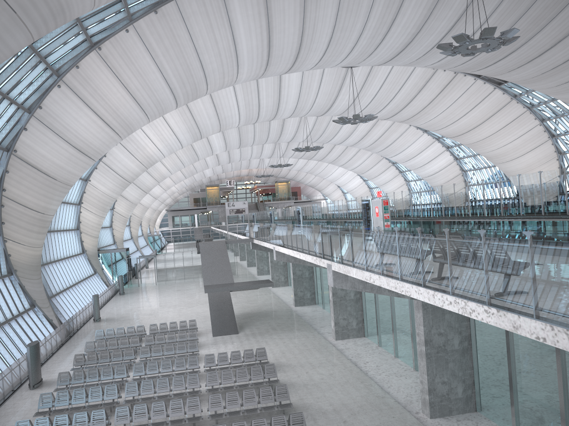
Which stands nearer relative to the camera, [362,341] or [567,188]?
[567,188]

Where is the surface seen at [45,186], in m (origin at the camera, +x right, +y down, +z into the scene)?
(-13.43, -1.52, 27.73)

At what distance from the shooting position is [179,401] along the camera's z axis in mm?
15467

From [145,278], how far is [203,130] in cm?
2160

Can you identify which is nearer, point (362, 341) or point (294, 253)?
point (294, 253)

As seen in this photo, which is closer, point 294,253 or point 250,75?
point 294,253

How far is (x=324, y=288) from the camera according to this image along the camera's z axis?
107 ft

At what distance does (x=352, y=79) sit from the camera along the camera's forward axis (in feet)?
151

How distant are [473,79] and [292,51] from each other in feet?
79.1

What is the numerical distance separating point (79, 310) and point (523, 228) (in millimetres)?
31252

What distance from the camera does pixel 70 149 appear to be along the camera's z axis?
90.0ft

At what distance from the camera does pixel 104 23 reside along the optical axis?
22492 millimetres

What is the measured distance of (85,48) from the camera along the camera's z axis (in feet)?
76.2

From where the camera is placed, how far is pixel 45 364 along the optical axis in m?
24.0

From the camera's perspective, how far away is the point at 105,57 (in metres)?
24.5

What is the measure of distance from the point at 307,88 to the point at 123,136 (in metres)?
20.7

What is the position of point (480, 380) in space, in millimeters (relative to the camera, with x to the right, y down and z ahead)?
(5977, 5112, 15036)

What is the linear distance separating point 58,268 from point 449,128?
135 feet

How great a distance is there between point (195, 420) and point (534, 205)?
12.1 metres

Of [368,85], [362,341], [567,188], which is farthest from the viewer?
[368,85]

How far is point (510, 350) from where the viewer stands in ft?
43.9

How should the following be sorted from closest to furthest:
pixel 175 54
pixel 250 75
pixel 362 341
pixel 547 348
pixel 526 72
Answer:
pixel 547 348
pixel 362 341
pixel 175 54
pixel 250 75
pixel 526 72

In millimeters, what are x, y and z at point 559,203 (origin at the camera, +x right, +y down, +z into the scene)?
(7726, -273, 13856)
